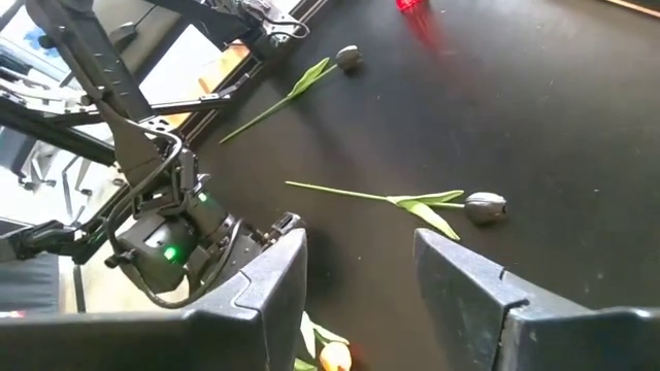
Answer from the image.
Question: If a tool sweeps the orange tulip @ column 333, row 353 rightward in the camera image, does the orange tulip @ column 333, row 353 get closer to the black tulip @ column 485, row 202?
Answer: yes

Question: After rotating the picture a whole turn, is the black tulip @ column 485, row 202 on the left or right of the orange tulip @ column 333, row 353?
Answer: right

